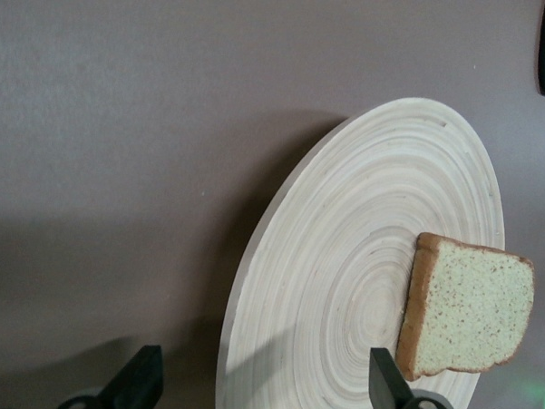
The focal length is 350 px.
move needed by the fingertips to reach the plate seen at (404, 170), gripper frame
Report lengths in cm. 8.9 right, 9.1 up, 8.5 forward
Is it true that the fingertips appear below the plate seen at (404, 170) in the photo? yes
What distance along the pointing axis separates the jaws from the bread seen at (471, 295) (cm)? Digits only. 12.4
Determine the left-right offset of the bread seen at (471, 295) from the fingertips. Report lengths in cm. 16.0 right
